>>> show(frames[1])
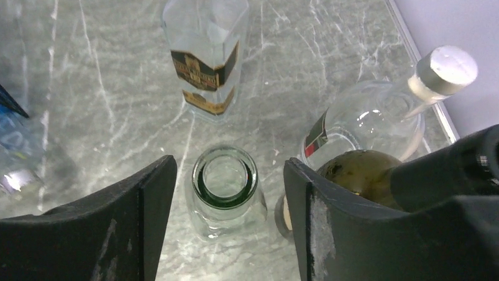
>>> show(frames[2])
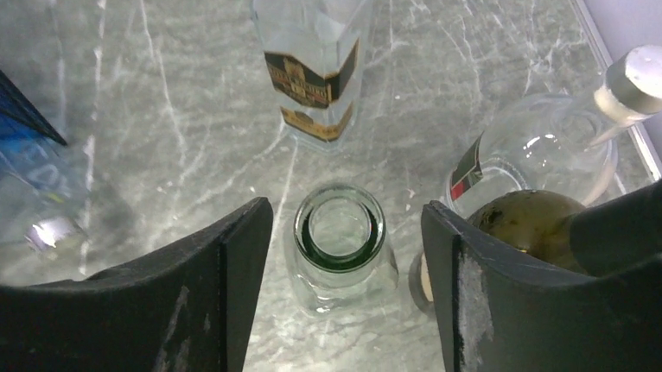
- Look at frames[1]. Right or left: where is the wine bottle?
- right
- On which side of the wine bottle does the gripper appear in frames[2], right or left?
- left
